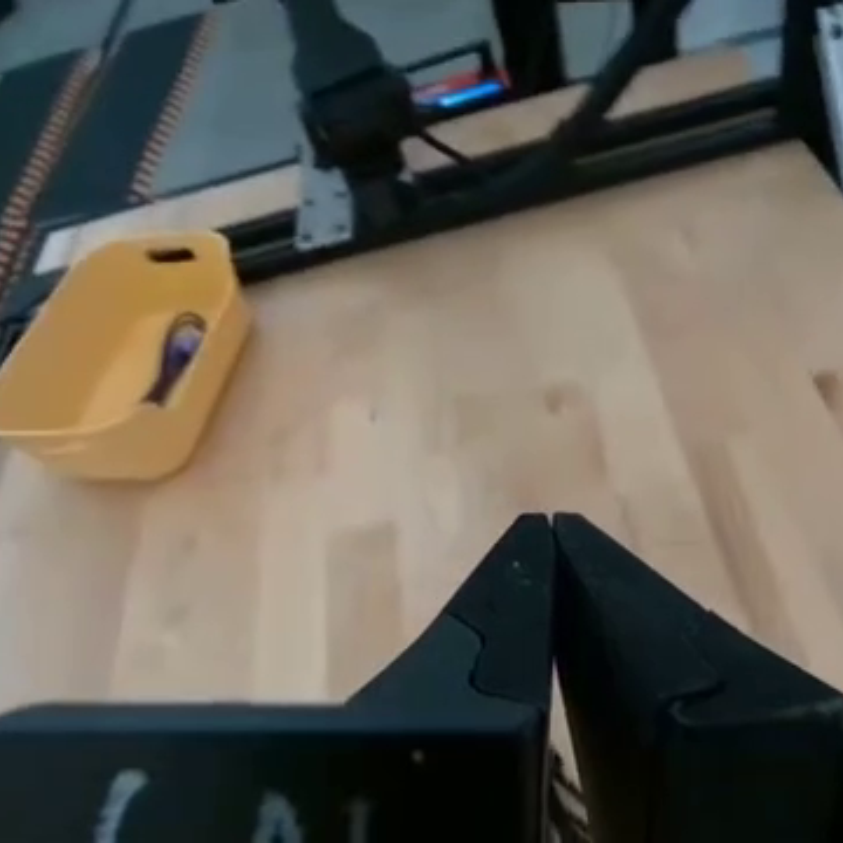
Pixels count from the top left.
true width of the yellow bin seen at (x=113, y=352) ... 6 inches.
